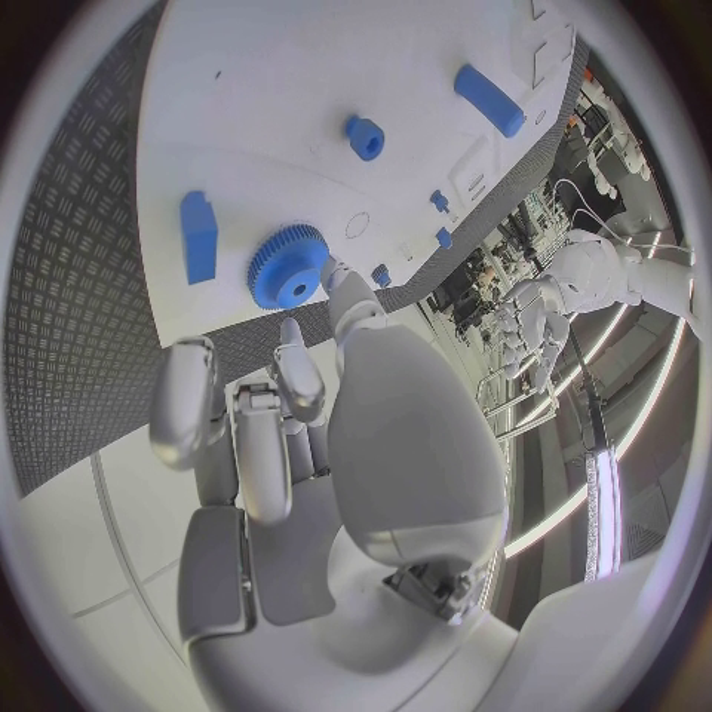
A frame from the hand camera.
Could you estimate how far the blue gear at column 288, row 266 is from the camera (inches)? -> About 4.4in.
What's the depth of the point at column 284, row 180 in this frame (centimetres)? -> About 8.1cm.
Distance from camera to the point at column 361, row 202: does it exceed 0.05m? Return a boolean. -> True
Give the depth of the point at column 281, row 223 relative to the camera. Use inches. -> About 4.0in.
